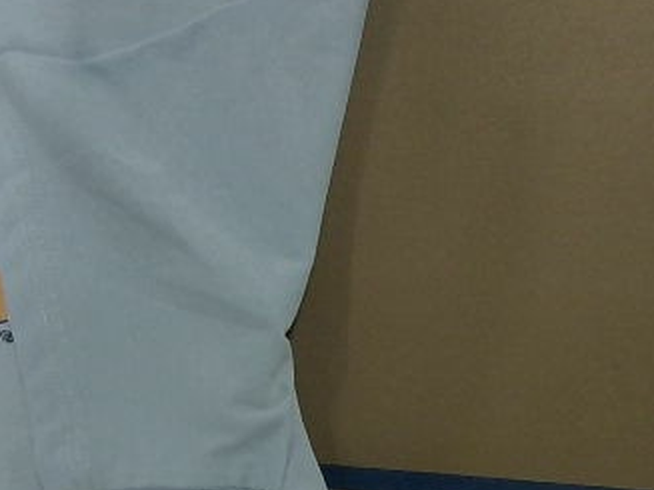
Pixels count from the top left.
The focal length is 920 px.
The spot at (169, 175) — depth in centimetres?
38.5 centimetres
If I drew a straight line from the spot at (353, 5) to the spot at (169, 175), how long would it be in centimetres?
10.2 centimetres
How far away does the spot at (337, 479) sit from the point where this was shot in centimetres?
36.5 centimetres
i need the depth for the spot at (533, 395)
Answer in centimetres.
35.9 centimetres
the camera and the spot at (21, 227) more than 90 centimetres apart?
No
